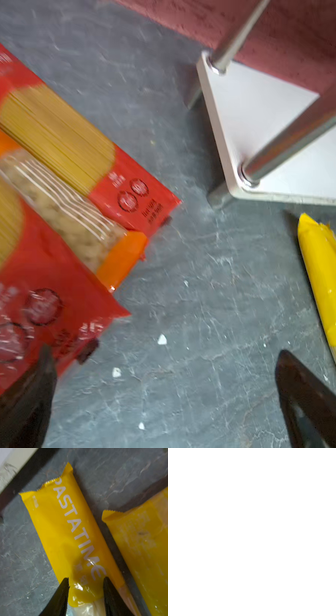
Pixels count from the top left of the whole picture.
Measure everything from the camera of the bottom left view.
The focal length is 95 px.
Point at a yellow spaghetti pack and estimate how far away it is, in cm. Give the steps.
Location: (68, 529)
Opposite edges: (50, 563), (104, 538)
Size in the image = √((104 - 50)² + (563 - 538)²) = 60 px
Physical size ≈ 7.3 cm
Distance from the camera = focal length · physical size / size in the image = 95 · 7.3 / 60 = 11.6 cm
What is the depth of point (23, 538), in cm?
18.6
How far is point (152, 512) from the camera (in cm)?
8.3
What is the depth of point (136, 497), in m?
0.111
